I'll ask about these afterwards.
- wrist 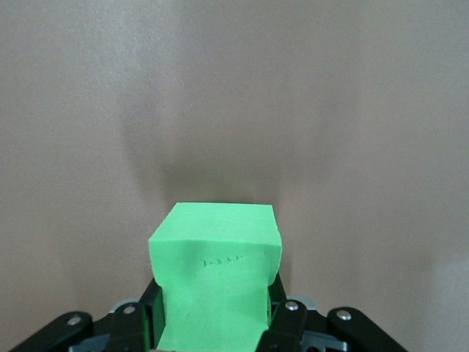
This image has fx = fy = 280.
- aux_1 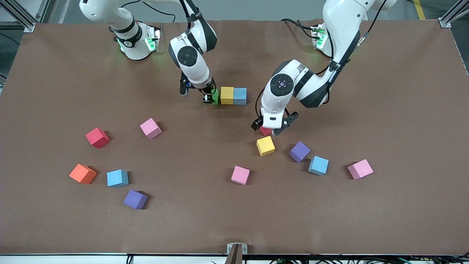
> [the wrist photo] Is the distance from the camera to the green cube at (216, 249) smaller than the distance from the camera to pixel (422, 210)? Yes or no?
Yes
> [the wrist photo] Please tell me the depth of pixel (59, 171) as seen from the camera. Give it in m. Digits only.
0.173
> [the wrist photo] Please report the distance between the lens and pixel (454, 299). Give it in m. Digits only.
0.232
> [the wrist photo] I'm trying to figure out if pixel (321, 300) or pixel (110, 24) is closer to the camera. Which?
pixel (110, 24)
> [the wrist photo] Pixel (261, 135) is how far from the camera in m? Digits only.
0.182
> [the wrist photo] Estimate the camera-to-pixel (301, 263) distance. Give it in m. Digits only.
0.206
